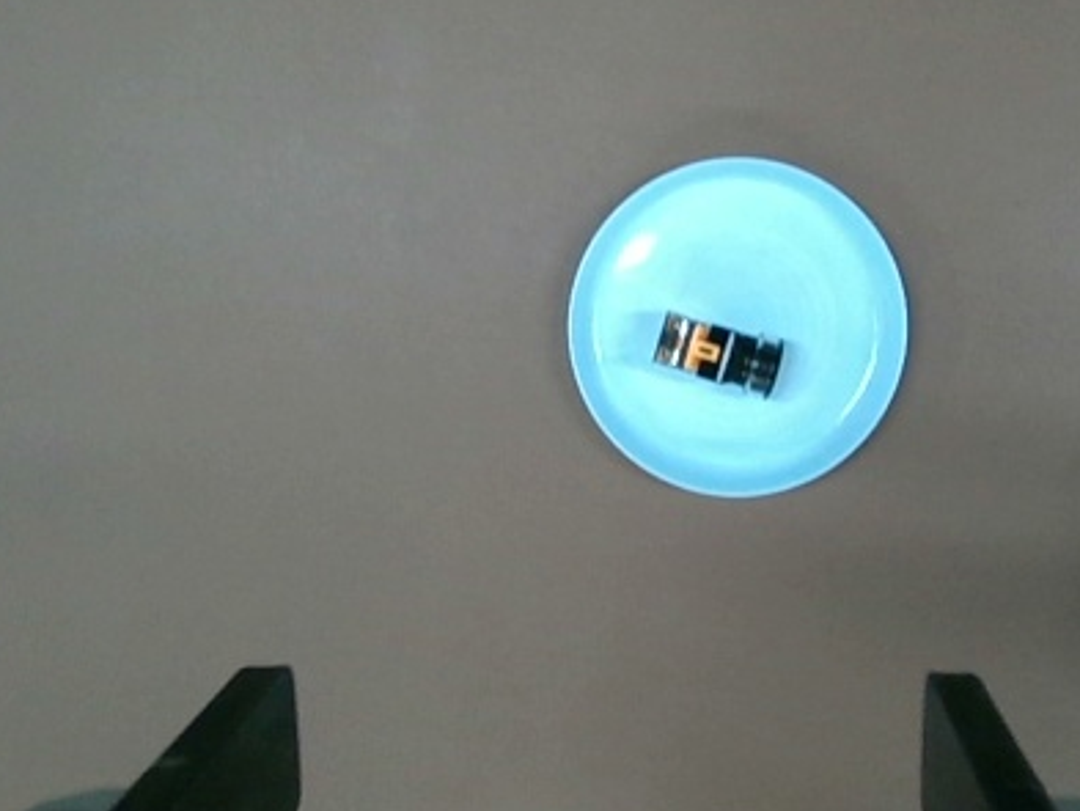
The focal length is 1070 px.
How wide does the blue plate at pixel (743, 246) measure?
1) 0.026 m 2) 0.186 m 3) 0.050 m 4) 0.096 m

2) 0.186 m

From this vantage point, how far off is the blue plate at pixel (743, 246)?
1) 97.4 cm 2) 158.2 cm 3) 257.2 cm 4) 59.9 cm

4) 59.9 cm

